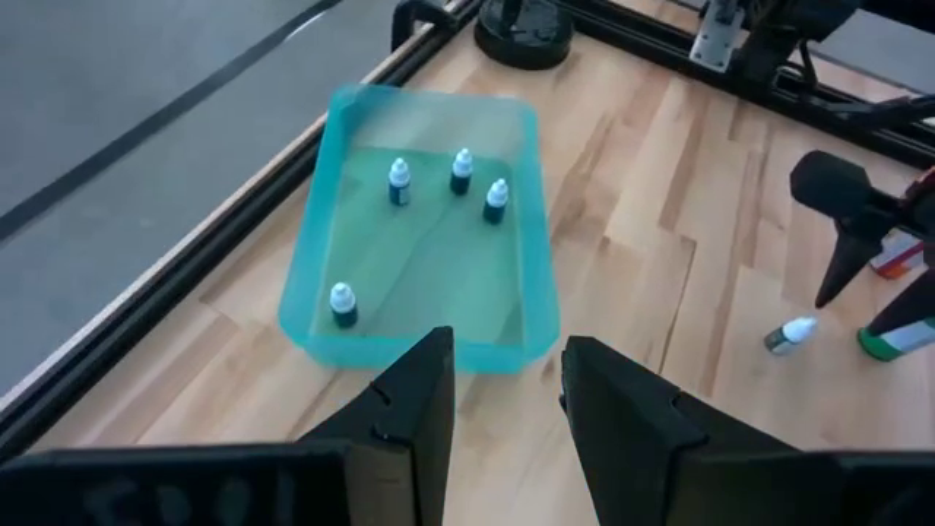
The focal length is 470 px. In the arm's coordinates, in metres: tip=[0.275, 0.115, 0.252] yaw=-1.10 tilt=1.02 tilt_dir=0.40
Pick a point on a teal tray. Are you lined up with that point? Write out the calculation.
Teal tray: pixel (424, 234)
Going straight down, the gripper lands: below the picture
Gap right in the picture ≈ -0.027 m
Gap up in the picture ≈ 0.238 m
Picture right, in the arm's axes = (cos(yaw), sin(yaw)) = (cos(-1.10), sin(-1.10)) = (0.454, -0.891)
Picture up, in the arm's axes = (-sin(yaw), cos(yaw)) = (0.891, 0.454)
Move = gap right × picture right + gap up × picture up = -0.027 × (0.454, -0.891) + 0.238 × (0.891, 0.454) = (0.200, 0.132) m
Goal = tip + move = (0.275, 0.115) + (0.200, 0.132) = (0.475, 0.247) m
Length of the move = √(0.200² + 0.132²) = 0.240 m
Lined up (within 0.02 m)? 0.240 ≥ 0.02, so no
